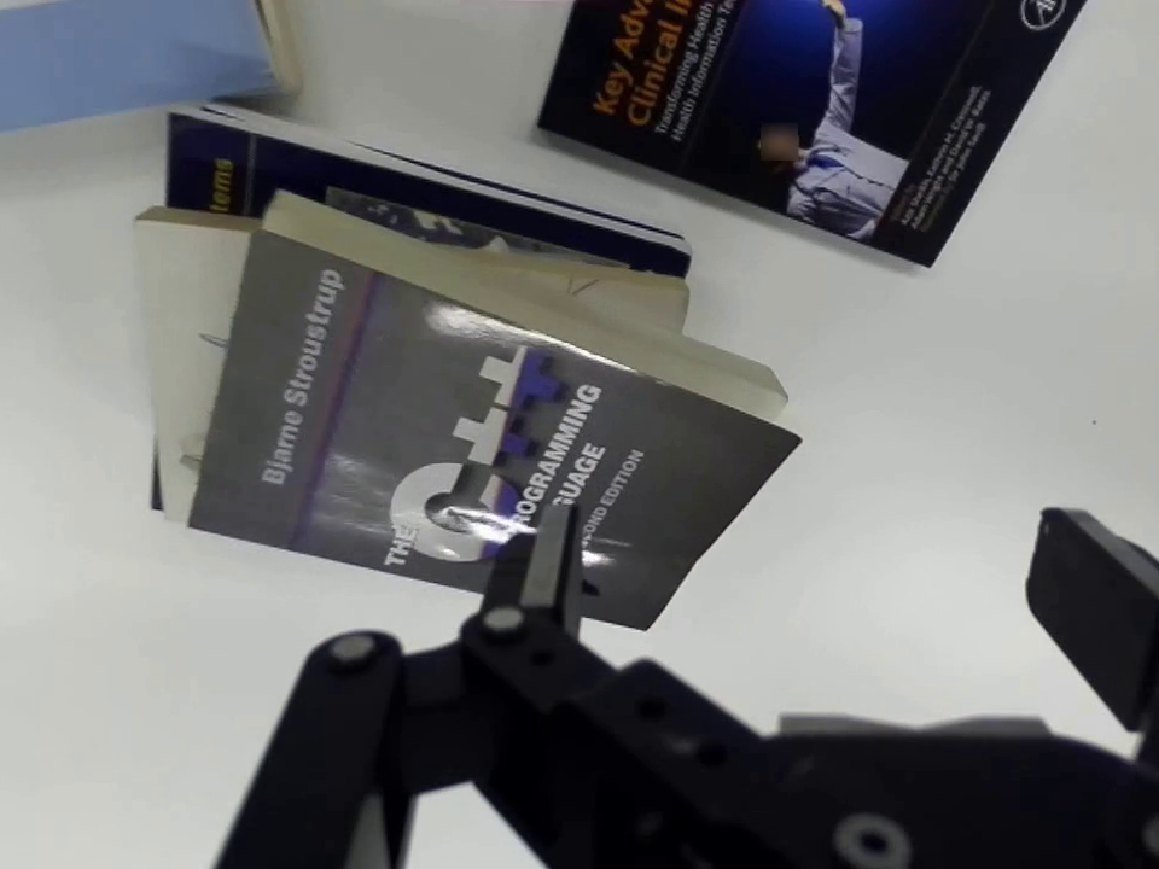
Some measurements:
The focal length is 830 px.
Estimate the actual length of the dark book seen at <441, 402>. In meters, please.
approximately 0.23 meters

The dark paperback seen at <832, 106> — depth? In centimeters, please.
approximately 41 centimeters

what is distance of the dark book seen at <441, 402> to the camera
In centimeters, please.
approximately 35 centimeters

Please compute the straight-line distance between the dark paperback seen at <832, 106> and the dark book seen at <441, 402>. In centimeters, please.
approximately 24 centimeters

